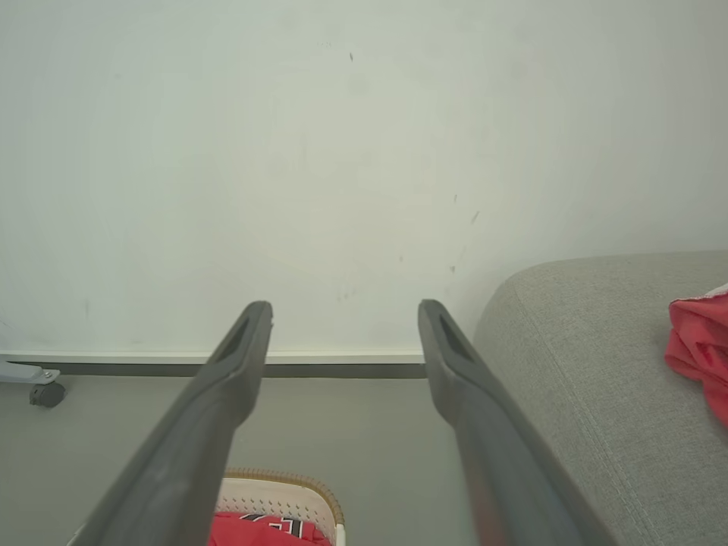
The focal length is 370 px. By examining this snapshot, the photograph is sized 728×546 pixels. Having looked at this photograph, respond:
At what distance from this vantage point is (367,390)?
743 mm

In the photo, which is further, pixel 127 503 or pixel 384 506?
pixel 384 506

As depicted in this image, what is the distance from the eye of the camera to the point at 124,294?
0.739 m

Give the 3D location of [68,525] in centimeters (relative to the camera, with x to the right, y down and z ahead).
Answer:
(-47.7, 40.6, 52.5)

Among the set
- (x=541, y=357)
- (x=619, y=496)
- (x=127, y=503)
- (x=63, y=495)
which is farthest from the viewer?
(x=63, y=495)

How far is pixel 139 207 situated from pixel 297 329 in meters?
0.363

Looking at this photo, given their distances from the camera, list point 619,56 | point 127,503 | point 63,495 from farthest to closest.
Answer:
point 63,495 → point 619,56 → point 127,503

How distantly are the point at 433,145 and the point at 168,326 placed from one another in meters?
0.636

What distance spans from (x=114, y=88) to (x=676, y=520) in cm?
80.9

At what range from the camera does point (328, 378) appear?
78.2cm

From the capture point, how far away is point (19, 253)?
2.368 feet

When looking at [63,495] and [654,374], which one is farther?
[63,495]

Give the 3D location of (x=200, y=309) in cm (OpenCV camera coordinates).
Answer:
(-33.3, 7.3, 73.5)

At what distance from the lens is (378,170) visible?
58.6cm

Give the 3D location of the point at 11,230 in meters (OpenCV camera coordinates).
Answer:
(-0.704, -0.088, 0.699)

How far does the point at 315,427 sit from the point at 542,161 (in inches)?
23.38

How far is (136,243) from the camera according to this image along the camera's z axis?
684 millimetres

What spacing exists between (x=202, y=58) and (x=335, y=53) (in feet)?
0.639

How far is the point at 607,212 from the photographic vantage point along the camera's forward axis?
22.74 inches

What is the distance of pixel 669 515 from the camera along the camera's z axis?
203mm

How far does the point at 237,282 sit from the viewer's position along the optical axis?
2.292 ft

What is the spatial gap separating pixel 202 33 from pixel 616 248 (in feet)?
2.334
